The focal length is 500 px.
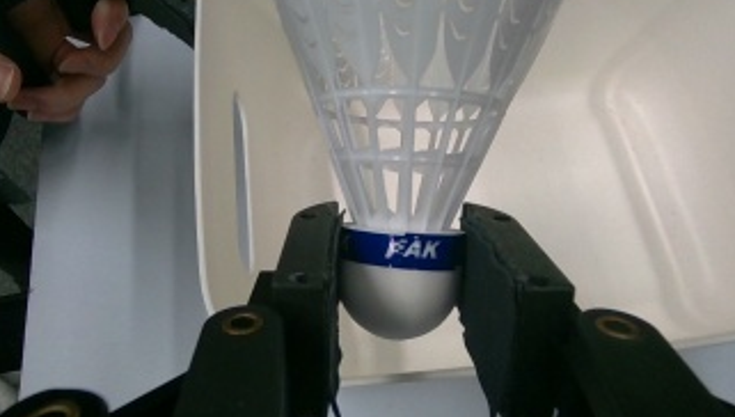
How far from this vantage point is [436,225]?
0.090 meters

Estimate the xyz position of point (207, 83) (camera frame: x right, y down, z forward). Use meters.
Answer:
(-0.059, -0.046, 0.180)

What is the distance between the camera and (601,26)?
0.293m

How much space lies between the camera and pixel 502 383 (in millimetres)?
76

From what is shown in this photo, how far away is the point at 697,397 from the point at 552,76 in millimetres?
300

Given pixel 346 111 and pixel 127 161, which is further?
pixel 127 161

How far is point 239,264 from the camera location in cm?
17.0

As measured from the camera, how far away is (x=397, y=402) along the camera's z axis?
0.270m

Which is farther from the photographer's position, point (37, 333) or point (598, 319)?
point (37, 333)

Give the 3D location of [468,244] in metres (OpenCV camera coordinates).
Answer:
(0.019, 0.007, 0.093)

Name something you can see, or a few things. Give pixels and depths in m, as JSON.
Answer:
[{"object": "shuttlecock", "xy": [415, 81], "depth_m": 0.079}]

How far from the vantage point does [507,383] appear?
7.6 centimetres

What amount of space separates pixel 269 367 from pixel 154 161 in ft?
0.989

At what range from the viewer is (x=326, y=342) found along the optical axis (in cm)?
7.3

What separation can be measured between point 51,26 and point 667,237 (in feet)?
1.175

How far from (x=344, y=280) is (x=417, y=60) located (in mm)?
42

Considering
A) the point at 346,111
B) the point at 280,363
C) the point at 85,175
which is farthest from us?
the point at 85,175

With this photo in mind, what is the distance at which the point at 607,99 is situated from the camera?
329 millimetres
